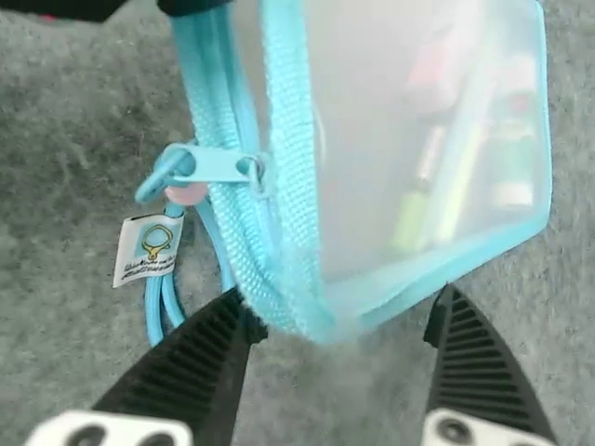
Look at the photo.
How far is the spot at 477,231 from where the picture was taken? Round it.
The depth is 24 cm.
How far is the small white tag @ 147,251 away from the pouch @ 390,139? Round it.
It comes to 12 cm.
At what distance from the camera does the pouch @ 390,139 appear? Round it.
The depth is 21 cm.
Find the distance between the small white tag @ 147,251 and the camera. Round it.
It's 18 cm away.
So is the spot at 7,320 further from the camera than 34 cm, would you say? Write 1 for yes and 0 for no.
0
